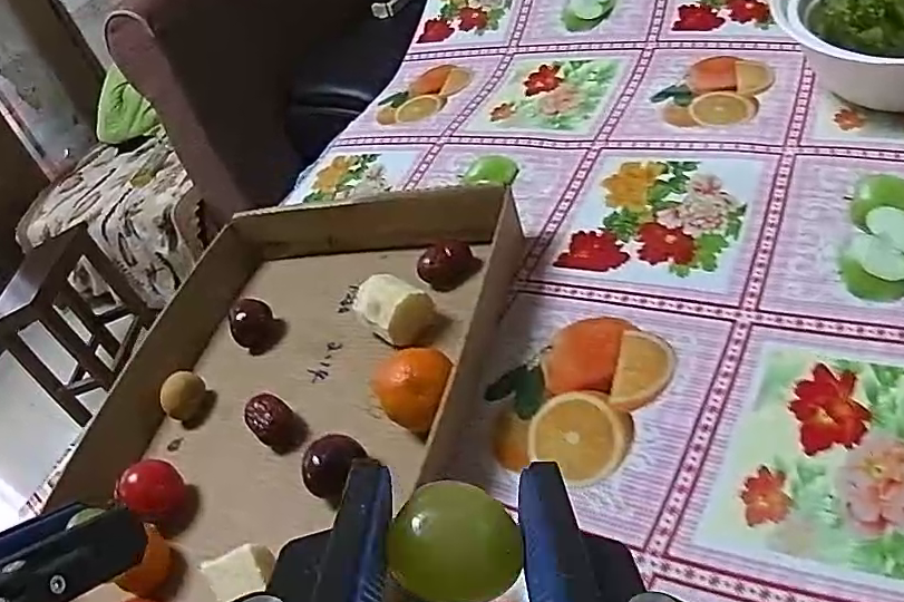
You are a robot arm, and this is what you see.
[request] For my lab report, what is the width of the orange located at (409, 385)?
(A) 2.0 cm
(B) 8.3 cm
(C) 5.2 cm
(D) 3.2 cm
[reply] (D)
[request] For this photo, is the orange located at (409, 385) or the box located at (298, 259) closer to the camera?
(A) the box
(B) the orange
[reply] (B)
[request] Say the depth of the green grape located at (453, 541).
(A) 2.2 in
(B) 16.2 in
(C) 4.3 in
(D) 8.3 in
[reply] (C)
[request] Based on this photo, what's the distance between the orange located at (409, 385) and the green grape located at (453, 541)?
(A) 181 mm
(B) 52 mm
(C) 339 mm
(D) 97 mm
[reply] (A)
